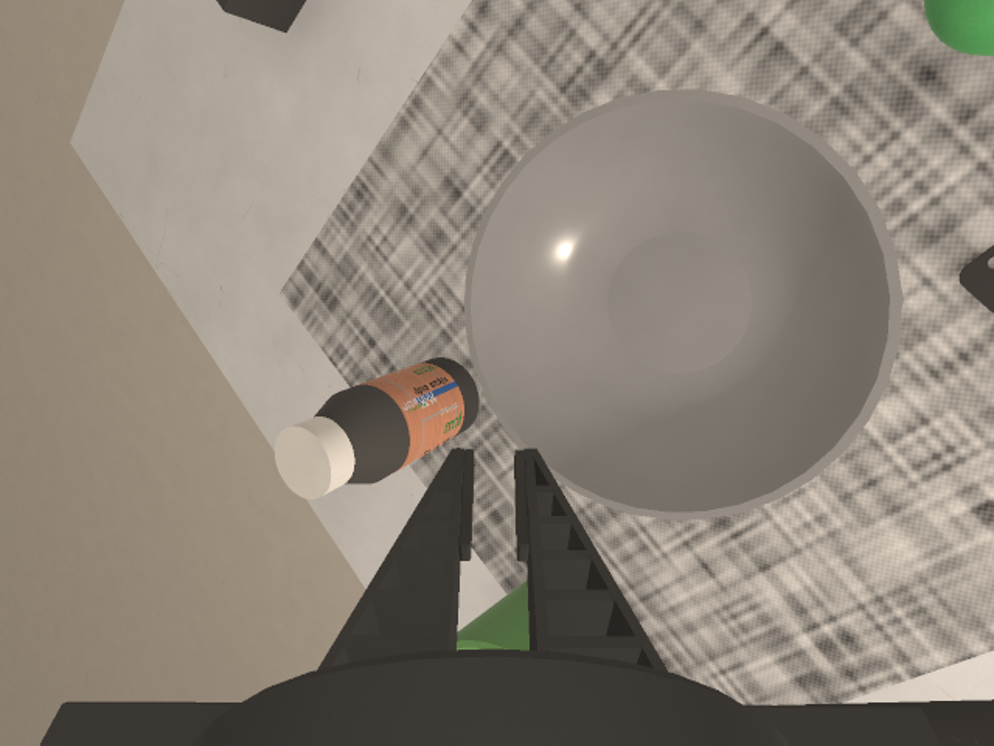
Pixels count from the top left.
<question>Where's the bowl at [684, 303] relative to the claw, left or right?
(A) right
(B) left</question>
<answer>(A) right</answer>
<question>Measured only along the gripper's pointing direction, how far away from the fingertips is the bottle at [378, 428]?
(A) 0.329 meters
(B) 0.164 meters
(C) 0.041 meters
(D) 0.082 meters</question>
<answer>(D) 0.082 meters</answer>
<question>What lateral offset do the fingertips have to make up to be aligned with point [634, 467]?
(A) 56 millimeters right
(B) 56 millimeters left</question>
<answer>(A) 56 millimeters right</answer>
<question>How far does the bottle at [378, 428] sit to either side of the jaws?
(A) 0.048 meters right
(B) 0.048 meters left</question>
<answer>(B) 0.048 meters left</answer>
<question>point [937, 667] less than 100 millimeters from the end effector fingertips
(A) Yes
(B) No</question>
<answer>(B) No</answer>
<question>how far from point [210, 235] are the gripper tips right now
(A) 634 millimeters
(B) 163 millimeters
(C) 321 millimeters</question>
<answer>(C) 321 millimeters</answer>
